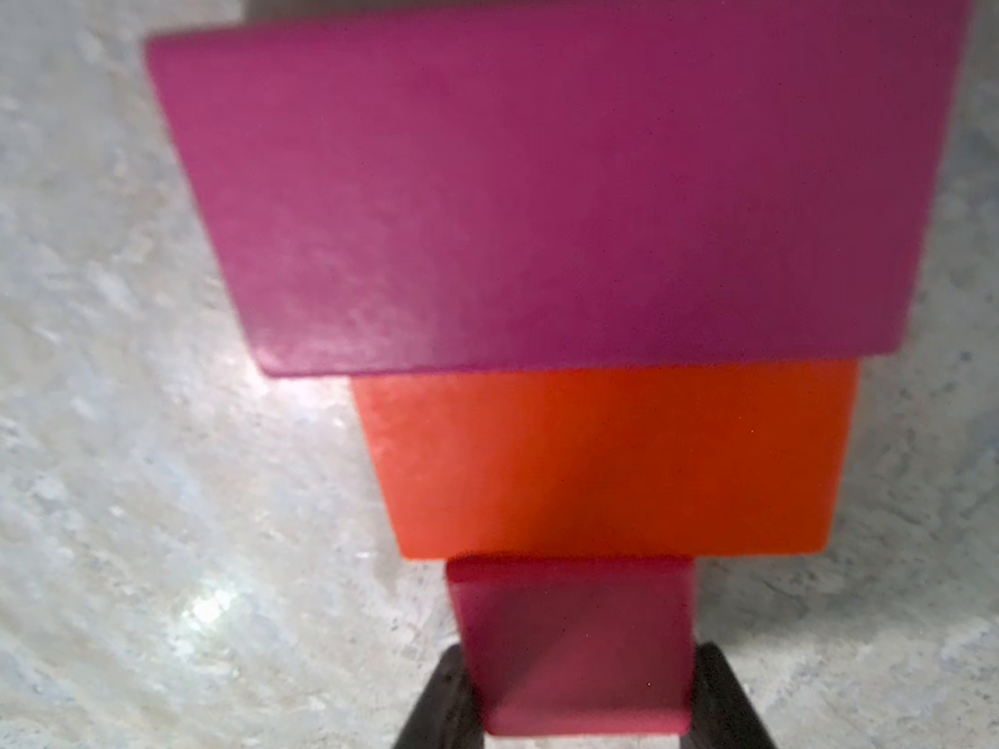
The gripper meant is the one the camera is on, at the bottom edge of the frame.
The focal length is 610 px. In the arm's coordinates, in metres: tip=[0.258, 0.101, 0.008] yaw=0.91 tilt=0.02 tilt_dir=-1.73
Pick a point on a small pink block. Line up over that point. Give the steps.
Small pink block: at (572, 649)
Spot straight below the gripper: (576, 724)
Offset right in the picture ≈ -0.001 m
Offset up in the picture ≈ 0.021 m
Picture right, in the arm's axes = (cos(yaw), sin(yaw)) = (cos(0.91), sin(0.91)) = (0.614, 0.790)
Picture up, in the arm's axes = (-sin(yaw), cos(yaw)) = (-0.790, 0.614)
Move = offset right × picture right + offset up × picture up = -0.001 × (0.614, 0.790) + 0.021 × (-0.790, 0.614) = (-0.017, 0.012) m
Goal = tip + move = (0.258, 0.101) + (-0.017, 0.012) = (0.241, 0.113) m
Length of the move = √((-0.017)² + 0.012²) = 0.021 m
Already lined up (within 0.02 m)? 0.021 ≥ 0.02, so no
